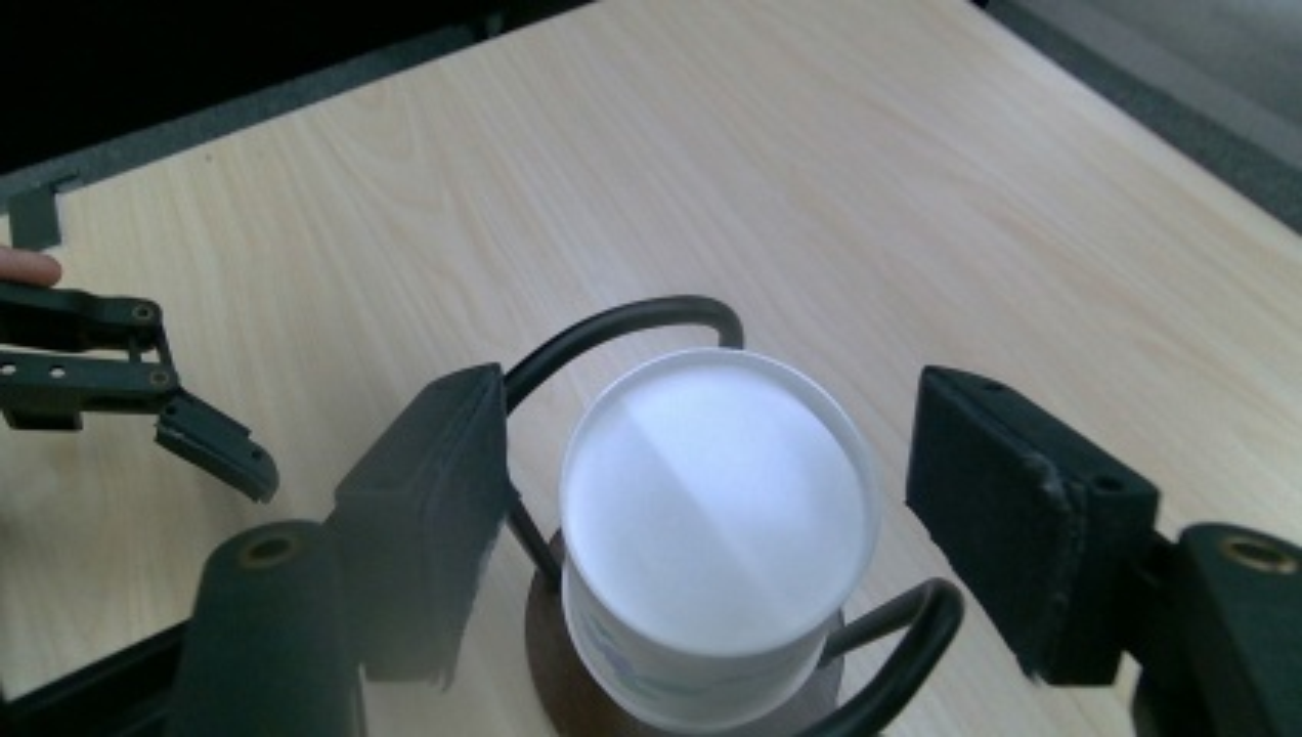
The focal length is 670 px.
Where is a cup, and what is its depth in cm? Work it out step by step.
Pixel: (720, 514)
Edge pixels: (567, 544), (877, 535)
Apparent size = sqrt((877 - 567)^2 + (544 - 535)^2) = 310 px
Real size: about 5.3 cm
Depth = focal length * real size / apparent size = 670 * 5.3 / 310 = 11.5 cm
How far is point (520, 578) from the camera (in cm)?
24.1
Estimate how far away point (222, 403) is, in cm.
28.0
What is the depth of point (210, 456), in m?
0.198
